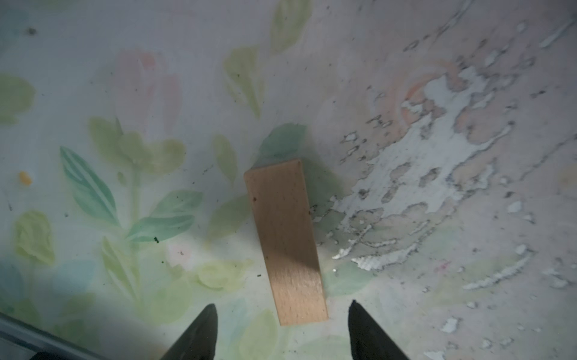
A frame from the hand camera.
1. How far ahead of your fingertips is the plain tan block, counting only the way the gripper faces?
Roughly 20 millimetres.
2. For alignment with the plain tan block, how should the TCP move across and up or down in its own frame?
Right: 2 millimetres, up: 19 millimetres.
